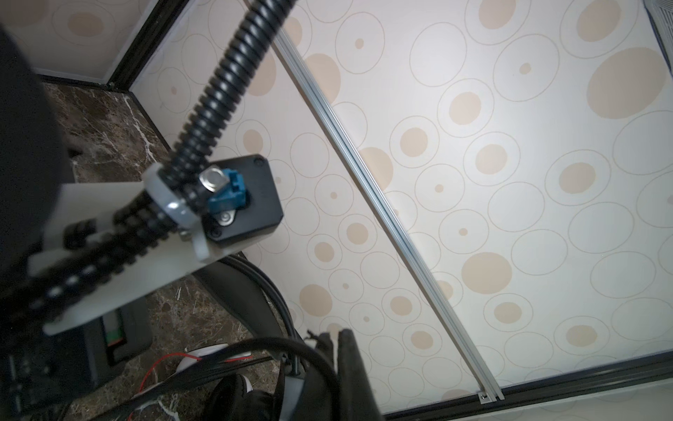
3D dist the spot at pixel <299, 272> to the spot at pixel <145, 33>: 684 mm
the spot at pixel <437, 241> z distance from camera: 568 mm
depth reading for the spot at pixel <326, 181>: 599 mm
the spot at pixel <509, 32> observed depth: 430 mm
